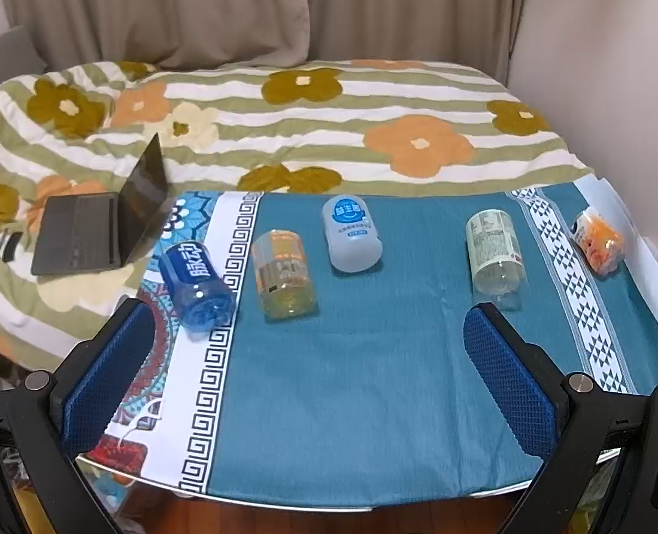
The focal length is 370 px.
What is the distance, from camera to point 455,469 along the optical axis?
0.291 metres

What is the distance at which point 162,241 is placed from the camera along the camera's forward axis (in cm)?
46.0

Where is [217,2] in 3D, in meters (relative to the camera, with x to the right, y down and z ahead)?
(-0.418, -0.973, 1.073)

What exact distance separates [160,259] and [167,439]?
7.70 inches

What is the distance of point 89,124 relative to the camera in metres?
0.969

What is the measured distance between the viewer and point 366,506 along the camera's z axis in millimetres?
274

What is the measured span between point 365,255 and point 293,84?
2.927 feet

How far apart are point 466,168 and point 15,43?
171.4 cm

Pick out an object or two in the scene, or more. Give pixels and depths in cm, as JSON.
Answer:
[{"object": "flowered quilt", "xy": [314, 119], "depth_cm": 97.6}, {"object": "open laptop", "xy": [105, 226], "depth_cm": 74.2}, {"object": "blue-clothed table", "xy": [362, 382], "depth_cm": 35.4}]

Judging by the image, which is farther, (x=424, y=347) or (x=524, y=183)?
(x=524, y=183)

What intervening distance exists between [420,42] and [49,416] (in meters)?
1.642

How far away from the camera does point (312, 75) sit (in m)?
1.106

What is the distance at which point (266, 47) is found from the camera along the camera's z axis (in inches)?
48.19

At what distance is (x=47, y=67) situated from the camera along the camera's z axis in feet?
3.606

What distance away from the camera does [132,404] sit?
1.055 feet

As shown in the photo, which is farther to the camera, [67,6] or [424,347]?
[67,6]

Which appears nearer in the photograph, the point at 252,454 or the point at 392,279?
the point at 252,454

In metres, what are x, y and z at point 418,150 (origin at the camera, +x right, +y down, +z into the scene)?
(0.231, -0.291, 0.892)
